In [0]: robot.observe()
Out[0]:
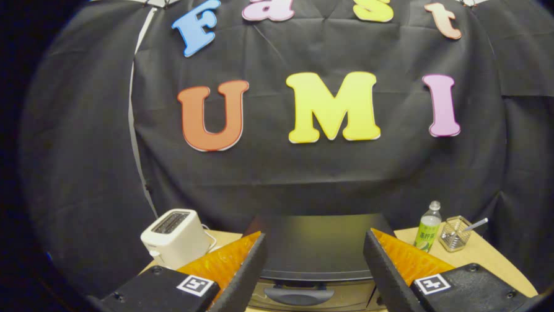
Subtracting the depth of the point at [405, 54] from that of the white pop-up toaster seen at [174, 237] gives -16.6 centimetres.
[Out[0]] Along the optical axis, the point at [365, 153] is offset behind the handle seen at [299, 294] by 45.2 centimetres.
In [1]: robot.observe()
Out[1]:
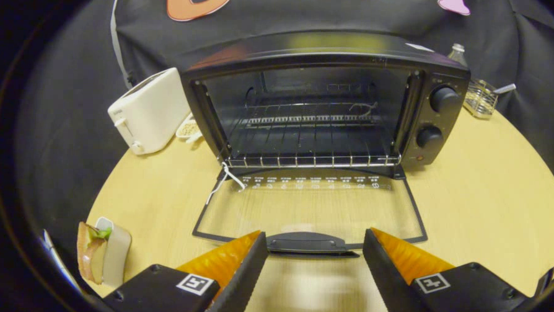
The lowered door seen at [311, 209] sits 25.7 centimetres from the camera.
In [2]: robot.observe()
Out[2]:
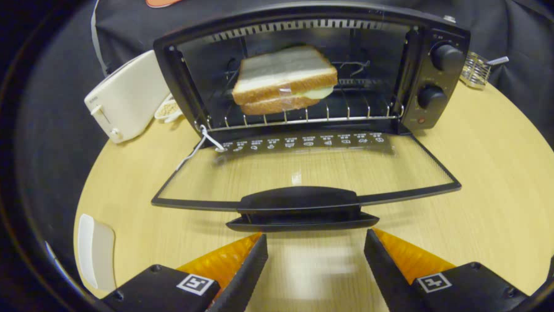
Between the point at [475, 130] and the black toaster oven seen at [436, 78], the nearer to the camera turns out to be the black toaster oven seen at [436, 78].
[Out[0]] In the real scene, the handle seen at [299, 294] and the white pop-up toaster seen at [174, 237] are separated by 36.7 centimetres, point to point.
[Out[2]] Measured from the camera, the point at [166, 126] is 37.3 centimetres away.
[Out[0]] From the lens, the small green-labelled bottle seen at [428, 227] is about 37.6 centimetres away.
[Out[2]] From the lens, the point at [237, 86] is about 19.2 centimetres away.
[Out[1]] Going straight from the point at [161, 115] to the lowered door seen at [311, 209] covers 40.4 centimetres.
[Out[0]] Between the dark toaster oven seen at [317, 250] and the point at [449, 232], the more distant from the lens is the point at [449, 232].
